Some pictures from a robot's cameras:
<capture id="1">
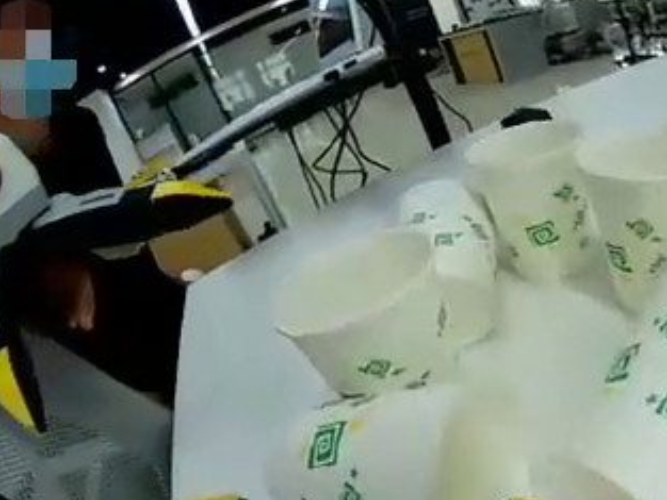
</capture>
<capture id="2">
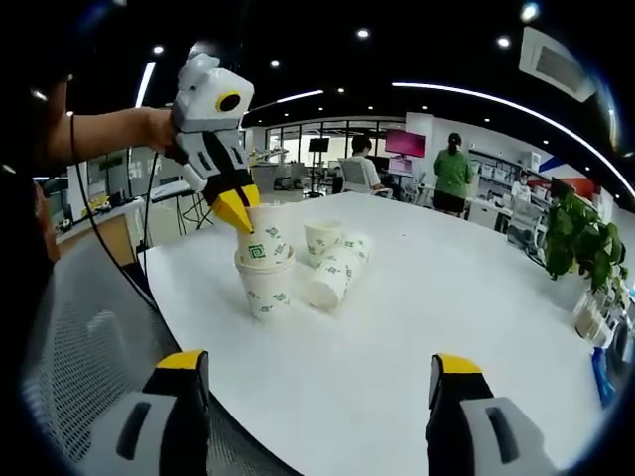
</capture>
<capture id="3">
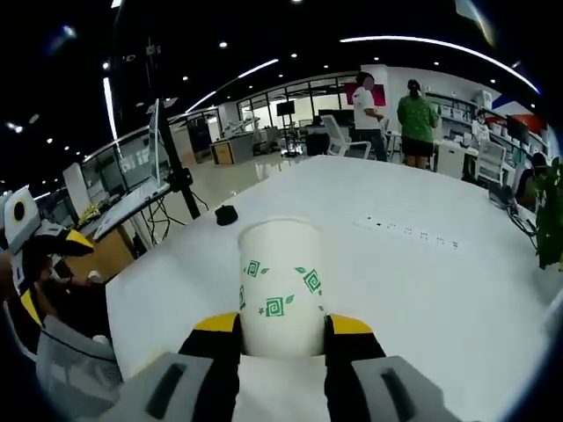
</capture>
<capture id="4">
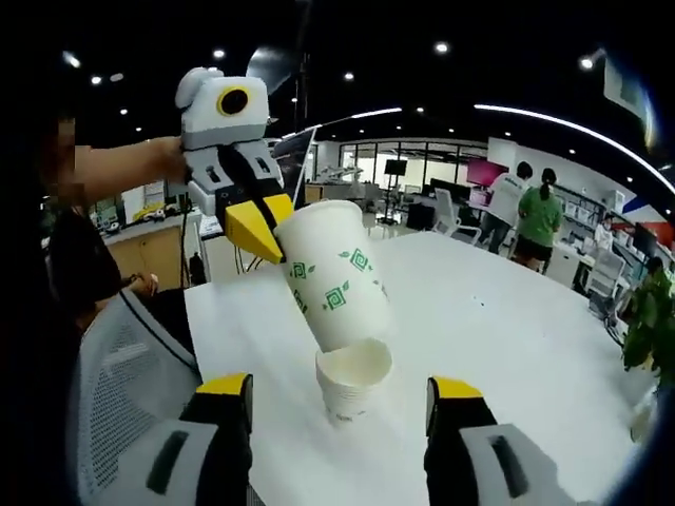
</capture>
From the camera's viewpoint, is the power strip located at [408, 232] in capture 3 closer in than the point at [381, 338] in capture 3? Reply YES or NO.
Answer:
NO.
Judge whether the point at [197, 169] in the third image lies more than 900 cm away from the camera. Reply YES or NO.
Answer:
NO.
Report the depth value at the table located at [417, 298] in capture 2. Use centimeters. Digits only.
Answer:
32.8
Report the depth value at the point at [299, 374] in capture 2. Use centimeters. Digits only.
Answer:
20.0
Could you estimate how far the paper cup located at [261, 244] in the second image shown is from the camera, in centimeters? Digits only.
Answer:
21.3
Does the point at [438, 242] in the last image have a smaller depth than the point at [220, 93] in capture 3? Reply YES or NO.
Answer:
YES.
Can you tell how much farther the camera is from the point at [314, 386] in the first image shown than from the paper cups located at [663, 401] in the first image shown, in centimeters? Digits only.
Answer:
17.6
